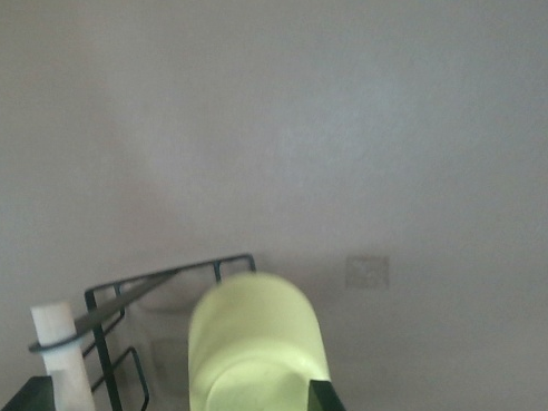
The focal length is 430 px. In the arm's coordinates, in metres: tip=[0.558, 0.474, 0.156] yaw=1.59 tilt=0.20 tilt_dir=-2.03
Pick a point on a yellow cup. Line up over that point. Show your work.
Yellow cup: at (252, 378)
Going straight down, the gripper lands at: (189, 381)
Error right in the picture ~ 0.026 m
Error up in the picture ~ 0.004 m
Picture right, in the arm's axes = (cos(yaw), sin(yaw)) = (cos(1.59), sin(1.59)) = (-0.019, 1.000)
Picture up, in the arm's axes = (-sin(yaw), cos(yaw)) = (-1.000, -0.019)
Move = error right * picture right + error up * picture up = 0.026 * (-0.019, 1.000) + 0.004 * (-1.000, -0.019) = (-0.004, 0.026) m
Target = tip + move = (0.558, 0.474) + (-0.004, 0.026) = (0.554, 0.500) m
Distance to move = sqrt((-0.004)**2 + 0.026**2) = 0.026 m
Lined up already (within 0.02 m)? 0.026 >= 0.02, so no
